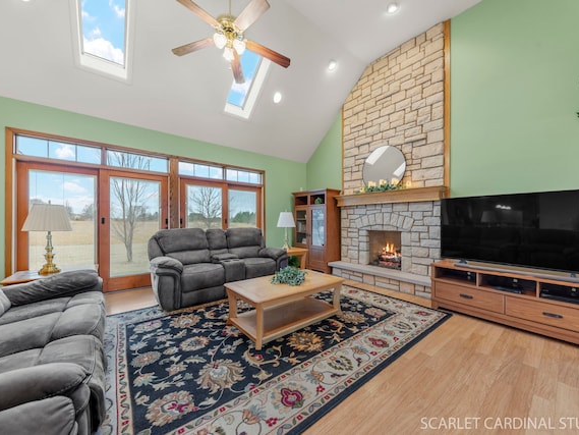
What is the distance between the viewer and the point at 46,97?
3.29 metres

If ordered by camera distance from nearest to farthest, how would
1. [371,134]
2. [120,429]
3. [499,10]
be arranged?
[120,429] < [499,10] < [371,134]

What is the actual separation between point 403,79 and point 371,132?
95 centimetres

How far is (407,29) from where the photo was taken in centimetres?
362

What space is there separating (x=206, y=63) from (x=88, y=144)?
2.06 m

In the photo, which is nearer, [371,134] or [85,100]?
[85,100]

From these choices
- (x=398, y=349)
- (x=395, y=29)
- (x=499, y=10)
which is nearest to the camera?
(x=398, y=349)

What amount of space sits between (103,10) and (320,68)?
3041 millimetres

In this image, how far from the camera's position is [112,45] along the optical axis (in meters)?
3.33

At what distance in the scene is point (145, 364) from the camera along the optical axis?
1963 mm

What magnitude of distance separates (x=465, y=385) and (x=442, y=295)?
4.77 ft

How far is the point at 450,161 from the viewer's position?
337 centimetres

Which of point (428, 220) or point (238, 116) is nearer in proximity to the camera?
point (428, 220)

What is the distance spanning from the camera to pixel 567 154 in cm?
243

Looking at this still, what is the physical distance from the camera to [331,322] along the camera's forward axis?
2573 mm

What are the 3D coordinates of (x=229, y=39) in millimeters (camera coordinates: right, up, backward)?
(-587, 1794, -2474)

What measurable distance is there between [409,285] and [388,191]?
5.01ft

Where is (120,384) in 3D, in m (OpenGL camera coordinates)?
(-1.15, -1.15, -1.74)

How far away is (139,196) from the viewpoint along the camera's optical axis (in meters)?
4.16

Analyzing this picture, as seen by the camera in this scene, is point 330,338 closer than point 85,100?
Yes

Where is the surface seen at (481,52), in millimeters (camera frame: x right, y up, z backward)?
(2590, 2210, -3063)

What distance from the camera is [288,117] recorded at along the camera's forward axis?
15.9 feet

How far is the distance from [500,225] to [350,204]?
7.77ft
